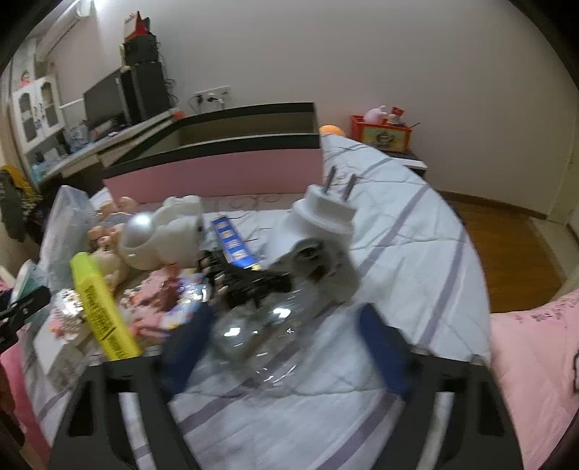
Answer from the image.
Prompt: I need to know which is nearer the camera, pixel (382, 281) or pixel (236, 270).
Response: It looks like pixel (236, 270) is nearer.

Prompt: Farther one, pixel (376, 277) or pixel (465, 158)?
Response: It would be pixel (465, 158).

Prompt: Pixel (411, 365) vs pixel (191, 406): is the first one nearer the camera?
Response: yes

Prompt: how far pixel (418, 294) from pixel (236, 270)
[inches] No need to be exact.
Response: Approximately 4 inches.

